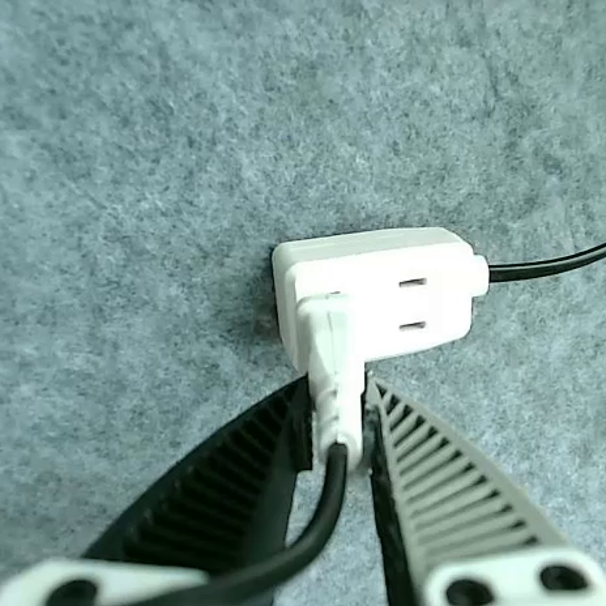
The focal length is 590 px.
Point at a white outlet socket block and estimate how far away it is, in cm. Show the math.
Position in the image: (412, 281)
Edge pixels: (374, 231), (391, 355)
Apparent span = √((391 - 374)² + (355 - 231)²) = 125 px
Real span ≈ 3.3 cm
Depth = focal length · real span / apparent span = 590 · 3.3 / 125 = 15.6 cm
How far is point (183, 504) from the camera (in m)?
0.09
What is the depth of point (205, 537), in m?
0.09
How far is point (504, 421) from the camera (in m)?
0.21
